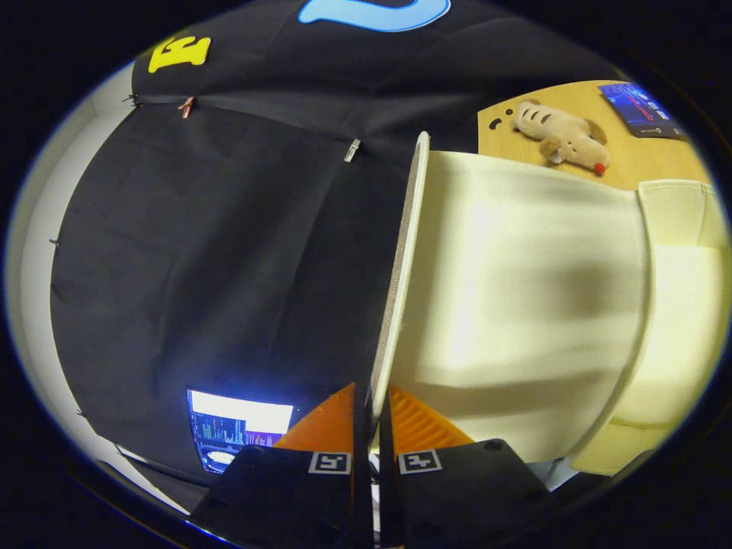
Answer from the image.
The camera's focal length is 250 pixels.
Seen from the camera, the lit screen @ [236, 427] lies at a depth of 52.2 centimeters.
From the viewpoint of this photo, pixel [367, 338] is 82.4 centimeters away.
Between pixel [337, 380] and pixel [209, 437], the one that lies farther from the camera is pixel [337, 380].
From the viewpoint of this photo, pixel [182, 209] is 60.6 centimeters away.
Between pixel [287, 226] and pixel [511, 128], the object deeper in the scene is pixel [287, 226].
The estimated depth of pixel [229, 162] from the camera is 66.1 centimeters.
